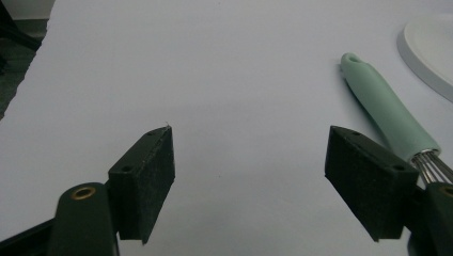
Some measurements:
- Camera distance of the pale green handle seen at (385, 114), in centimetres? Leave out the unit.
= 16.8
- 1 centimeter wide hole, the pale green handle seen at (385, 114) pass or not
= no
